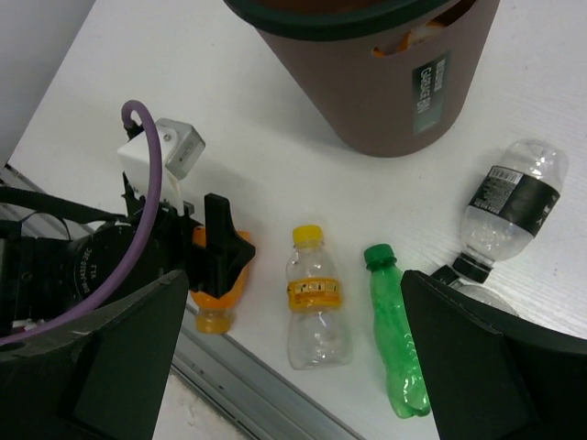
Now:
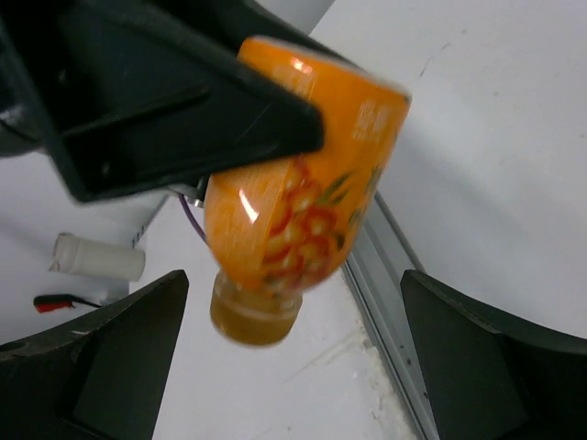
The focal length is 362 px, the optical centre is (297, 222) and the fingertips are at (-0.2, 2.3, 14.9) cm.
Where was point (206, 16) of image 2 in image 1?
out of view
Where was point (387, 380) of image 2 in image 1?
[190, 393]
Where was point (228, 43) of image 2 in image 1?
out of view
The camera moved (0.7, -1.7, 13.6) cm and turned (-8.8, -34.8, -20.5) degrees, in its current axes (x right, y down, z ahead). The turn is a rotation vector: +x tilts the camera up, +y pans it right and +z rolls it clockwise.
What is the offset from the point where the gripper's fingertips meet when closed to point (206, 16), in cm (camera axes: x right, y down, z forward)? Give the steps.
In image 1: out of view, so can't triangulate
Depth ≈ 17.2 cm
Right of the camera = (x − centre x) × depth ÷ focal length = (206 − 297) × 17.2 ÷ 362 = -4.3 cm
Down from the camera = (y − centre y) × depth ÷ focal length = (16 − 222) × 17.2 ÷ 362 = -9.8 cm
From the fingertips = (right, down, depth) − fingertips = (-4.3, -9.8, 17.2) − (-0.2, 2.3, 14.9) = (-4.1, -12.1, 2.3) cm
Between the fingers? no
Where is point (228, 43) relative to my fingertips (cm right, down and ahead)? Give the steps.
In image 1: out of view, so can't triangulate
Depth ≈ 17.4 cm
Right of the camera = (x − centre x) × depth ÷ focal length = (228 − 297) × 17.4 ÷ 362 = -3.3 cm
Down from the camera = (y − centre y) × depth ÷ focal length = (43 − 222) × 17.4 ÷ 362 = -8.6 cm
From the fingertips = (right, down, depth) − fingertips = (-3.3, -8.6, 17.4) − (-0.2, 2.3, 14.9) = (-3.1, -10.9, 2.5) cm
Between the fingers? no
